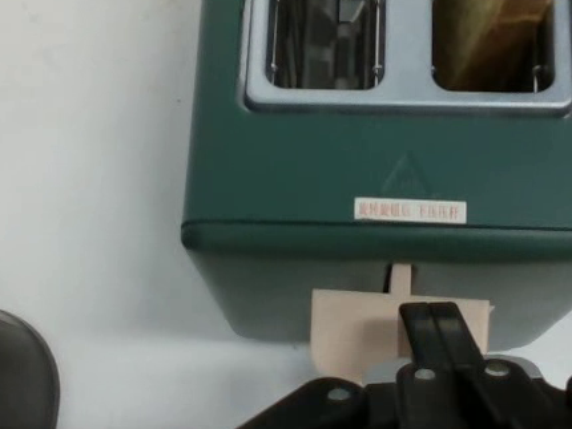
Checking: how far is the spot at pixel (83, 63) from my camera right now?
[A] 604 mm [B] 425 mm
[B]
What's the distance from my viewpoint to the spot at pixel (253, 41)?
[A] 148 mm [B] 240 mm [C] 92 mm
[B]
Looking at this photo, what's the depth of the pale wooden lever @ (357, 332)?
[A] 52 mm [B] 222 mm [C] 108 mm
[B]
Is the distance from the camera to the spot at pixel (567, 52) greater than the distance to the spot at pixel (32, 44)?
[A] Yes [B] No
[B]
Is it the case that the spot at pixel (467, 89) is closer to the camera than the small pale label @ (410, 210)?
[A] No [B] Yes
[A]
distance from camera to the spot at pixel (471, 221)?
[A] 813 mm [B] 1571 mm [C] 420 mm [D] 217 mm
[D]
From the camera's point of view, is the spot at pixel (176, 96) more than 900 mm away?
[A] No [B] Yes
[A]
